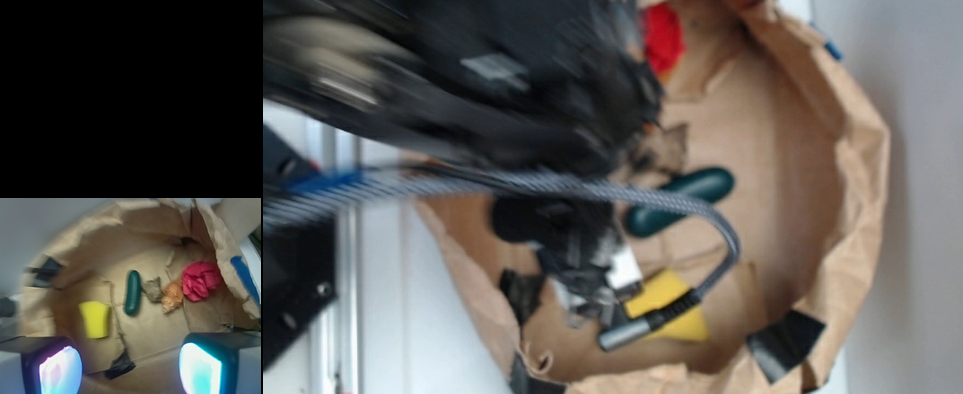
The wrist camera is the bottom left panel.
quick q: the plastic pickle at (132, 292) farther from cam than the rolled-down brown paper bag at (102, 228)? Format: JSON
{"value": true}

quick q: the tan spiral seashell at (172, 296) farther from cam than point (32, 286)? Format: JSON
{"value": true}

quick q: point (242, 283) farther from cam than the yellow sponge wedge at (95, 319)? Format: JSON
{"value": false}

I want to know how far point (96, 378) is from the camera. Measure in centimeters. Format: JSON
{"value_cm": 20.7}

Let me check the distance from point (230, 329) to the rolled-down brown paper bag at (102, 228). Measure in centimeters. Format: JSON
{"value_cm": 22.8}

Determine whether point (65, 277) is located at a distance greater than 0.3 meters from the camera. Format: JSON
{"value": false}

